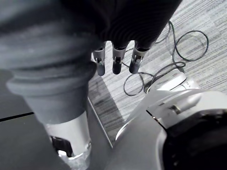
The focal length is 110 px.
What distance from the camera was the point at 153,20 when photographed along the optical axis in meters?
0.06

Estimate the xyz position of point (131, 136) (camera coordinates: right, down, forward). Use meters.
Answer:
(0.022, 0.047, 0.109)

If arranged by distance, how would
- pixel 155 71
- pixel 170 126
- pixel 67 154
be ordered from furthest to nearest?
pixel 155 71
pixel 170 126
pixel 67 154

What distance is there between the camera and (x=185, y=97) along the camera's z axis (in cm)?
12.4

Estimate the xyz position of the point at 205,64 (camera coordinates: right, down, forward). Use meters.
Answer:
(0.422, -0.109, 0.472)

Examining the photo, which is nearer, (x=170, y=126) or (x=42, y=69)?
(x=42, y=69)

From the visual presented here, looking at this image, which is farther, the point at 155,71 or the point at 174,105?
the point at 155,71

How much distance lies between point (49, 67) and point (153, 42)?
3.37 inches

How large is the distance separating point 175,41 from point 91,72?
57.9 centimetres

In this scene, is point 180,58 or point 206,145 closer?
point 206,145

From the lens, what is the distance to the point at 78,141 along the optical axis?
64 millimetres

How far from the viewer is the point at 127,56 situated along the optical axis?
23.38 inches

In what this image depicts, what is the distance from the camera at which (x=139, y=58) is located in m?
0.13

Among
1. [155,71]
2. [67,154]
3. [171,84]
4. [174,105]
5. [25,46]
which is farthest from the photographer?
[155,71]

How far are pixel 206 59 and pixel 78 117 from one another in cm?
62.0

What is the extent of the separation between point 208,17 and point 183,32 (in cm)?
10.7

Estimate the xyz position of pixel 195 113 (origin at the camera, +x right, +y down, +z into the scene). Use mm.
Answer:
(77, 21, 96)

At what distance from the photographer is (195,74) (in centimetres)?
48.9

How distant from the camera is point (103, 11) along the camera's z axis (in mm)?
45

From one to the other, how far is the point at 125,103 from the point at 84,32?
0.61 meters

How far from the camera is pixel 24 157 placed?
189 mm

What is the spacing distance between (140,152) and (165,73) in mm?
532

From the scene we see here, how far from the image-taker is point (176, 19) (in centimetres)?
49.4
